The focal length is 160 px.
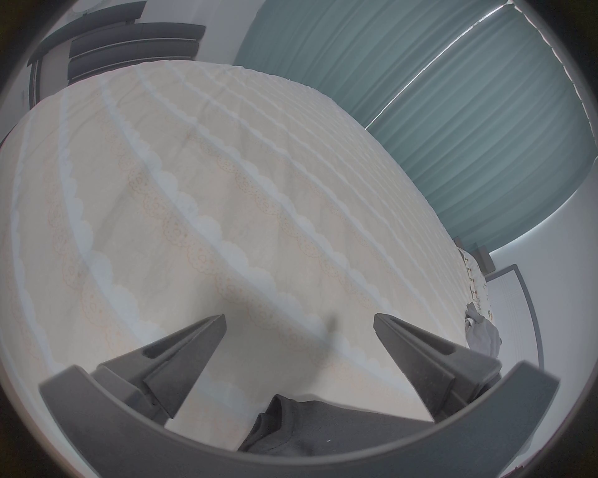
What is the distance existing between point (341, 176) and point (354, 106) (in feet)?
4.26

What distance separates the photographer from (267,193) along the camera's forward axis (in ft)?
0.54

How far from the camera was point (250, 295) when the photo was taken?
0.362ft

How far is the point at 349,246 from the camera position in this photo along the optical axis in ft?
0.64

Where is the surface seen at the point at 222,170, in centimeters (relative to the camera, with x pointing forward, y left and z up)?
(14.6, 7.6, 6.9)

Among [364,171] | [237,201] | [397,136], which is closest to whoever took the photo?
[237,201]

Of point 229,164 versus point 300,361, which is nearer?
point 300,361

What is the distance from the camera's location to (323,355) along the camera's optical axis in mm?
114

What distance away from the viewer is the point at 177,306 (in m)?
0.08

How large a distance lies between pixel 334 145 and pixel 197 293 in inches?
15.72

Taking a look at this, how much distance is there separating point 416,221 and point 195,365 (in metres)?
0.59

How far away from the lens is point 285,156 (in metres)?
0.21

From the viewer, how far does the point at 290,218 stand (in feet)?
0.54

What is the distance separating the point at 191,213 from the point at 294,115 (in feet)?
1.16

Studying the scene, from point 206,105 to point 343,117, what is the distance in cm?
70.9

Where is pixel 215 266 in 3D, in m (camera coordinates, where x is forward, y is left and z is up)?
(0.106, 0.058, -0.020)

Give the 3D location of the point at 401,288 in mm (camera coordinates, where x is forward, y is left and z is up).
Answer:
(220, -161, -76)

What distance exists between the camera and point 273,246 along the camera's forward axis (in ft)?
0.46

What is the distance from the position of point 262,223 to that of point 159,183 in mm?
98

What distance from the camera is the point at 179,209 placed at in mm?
108

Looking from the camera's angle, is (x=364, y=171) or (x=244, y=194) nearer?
(x=244, y=194)

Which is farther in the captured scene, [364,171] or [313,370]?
[364,171]

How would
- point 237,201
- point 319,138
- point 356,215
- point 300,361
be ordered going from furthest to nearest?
point 319,138 > point 356,215 > point 237,201 > point 300,361
